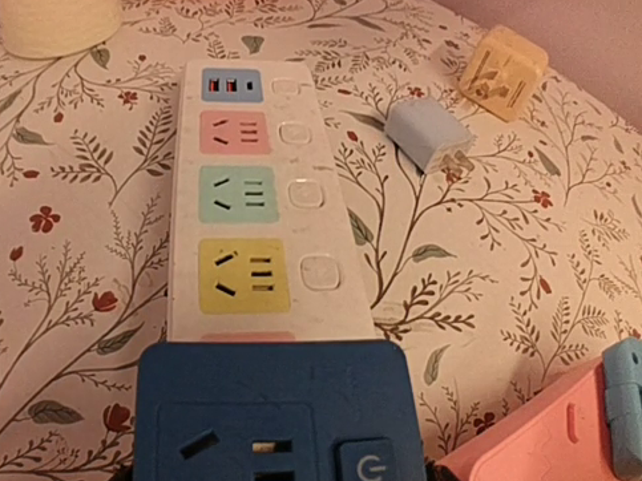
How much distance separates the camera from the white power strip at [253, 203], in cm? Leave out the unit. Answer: 19.3
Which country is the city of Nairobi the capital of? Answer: Nairobi is the capital of Kenya.
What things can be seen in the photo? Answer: A white power strip with coloured sockets, a navy block with a socket and power button, a pale grey cube, a yellow cube, a pink object with a blue part, and a cream rounded object, all on a floral surface.
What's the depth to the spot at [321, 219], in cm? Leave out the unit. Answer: 19.7
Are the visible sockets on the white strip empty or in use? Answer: Empty
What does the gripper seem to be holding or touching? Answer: Apparently the navy socket block
